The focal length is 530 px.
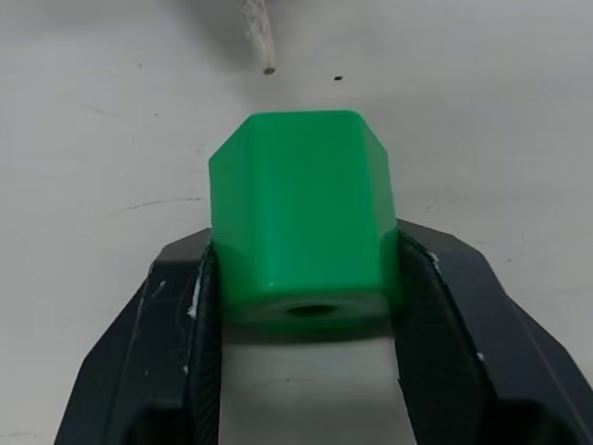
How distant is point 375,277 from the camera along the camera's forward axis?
76 millimetres

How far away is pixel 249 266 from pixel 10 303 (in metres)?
0.050

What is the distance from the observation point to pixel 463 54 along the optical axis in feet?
0.396

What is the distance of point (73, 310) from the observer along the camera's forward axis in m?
0.095

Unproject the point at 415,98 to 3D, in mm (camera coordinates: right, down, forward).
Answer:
(25, -26, 114)

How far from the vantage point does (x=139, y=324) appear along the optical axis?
6.6 centimetres

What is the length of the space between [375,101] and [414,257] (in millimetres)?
46

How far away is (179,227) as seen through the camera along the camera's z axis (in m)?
0.101

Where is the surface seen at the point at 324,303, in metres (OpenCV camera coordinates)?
(0.004, 0.012, 0.079)

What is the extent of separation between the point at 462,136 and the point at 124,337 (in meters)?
0.078

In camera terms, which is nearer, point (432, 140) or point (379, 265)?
point (379, 265)

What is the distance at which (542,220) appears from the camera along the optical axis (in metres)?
0.103

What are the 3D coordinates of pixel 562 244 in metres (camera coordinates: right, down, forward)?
(0.048, 0.004, 0.101)

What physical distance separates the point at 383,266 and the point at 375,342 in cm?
2.0

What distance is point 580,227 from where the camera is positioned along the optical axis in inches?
4.05

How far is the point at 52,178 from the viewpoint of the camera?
106 millimetres

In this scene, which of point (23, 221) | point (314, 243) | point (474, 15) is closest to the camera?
point (314, 243)

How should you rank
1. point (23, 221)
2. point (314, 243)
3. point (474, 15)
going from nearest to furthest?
point (314, 243), point (23, 221), point (474, 15)

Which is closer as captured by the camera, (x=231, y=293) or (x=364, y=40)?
(x=231, y=293)

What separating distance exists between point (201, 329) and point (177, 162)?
4.9 centimetres

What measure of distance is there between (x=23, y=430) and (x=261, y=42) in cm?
7.7

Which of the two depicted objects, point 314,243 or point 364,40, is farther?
point 364,40

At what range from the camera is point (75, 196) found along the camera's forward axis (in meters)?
0.104
